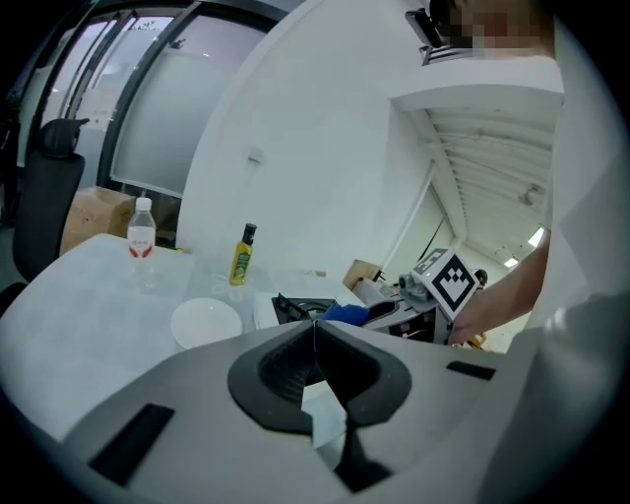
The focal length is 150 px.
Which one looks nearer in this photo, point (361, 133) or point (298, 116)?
point (298, 116)

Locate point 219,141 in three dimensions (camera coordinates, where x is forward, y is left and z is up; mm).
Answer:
(711, 584, 677)

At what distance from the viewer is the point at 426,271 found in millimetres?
161

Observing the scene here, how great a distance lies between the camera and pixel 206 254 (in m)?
0.974

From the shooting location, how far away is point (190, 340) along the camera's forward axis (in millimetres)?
214

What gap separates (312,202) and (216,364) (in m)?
1.197

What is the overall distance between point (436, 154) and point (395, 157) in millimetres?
944

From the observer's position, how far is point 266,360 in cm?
6.0

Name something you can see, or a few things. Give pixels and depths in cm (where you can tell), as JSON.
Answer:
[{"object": "yellow bottle", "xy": [242, 254], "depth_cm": 42.2}, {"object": "water bottle", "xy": [141, 242]}, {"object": "stove", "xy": [299, 307], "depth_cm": 33.9}]

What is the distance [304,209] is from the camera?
1.163 meters

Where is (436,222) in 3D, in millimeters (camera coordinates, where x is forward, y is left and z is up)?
(2758, -2795, 602)

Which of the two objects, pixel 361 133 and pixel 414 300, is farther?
pixel 361 133

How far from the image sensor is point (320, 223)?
50.57 inches

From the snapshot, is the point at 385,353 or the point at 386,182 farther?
the point at 386,182

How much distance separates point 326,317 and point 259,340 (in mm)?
138

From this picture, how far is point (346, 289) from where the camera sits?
0.775 meters

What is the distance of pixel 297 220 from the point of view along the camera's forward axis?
46.45 inches

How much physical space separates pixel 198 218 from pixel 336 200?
1.078m
